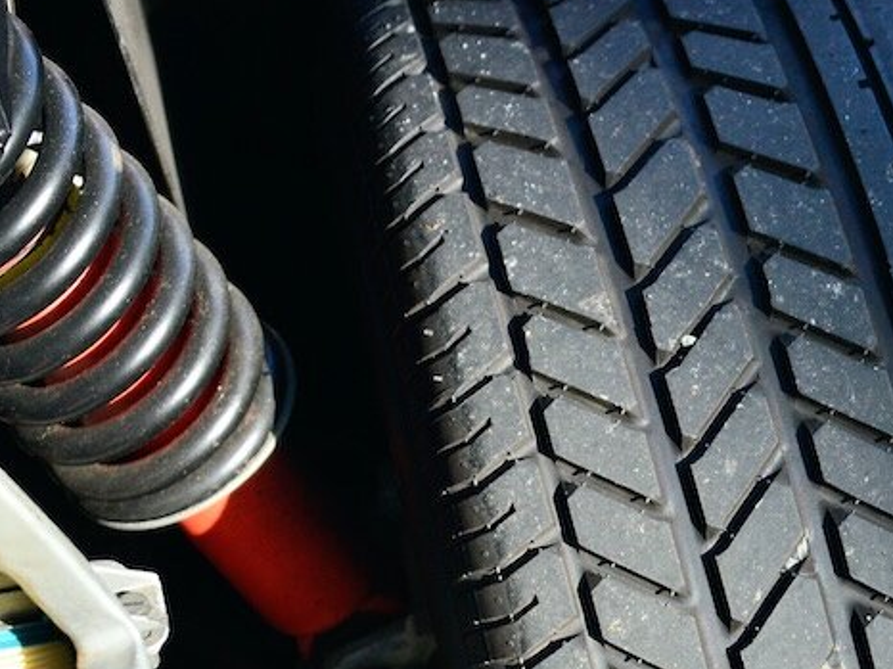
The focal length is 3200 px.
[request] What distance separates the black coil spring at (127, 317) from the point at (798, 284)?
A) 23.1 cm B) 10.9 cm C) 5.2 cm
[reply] A)
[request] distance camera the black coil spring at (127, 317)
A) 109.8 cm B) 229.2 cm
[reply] A)
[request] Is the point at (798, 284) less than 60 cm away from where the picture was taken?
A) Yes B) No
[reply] B)
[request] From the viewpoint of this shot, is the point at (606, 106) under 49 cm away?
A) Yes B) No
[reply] B)
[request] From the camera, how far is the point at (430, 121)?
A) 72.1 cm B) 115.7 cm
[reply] B)
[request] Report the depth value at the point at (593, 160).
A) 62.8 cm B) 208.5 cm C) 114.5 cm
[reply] C)
